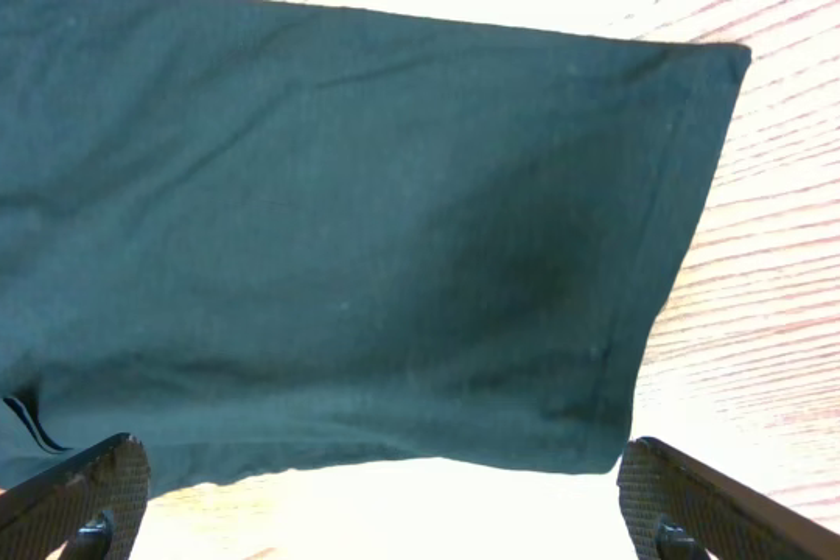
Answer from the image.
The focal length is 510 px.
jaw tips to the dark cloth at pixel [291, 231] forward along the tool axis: 21.3 cm.
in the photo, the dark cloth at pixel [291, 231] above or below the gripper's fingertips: Above.
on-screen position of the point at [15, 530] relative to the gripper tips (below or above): Below.
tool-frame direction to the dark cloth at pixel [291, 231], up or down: Down.
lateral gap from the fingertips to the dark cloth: 5.6 cm to the left.
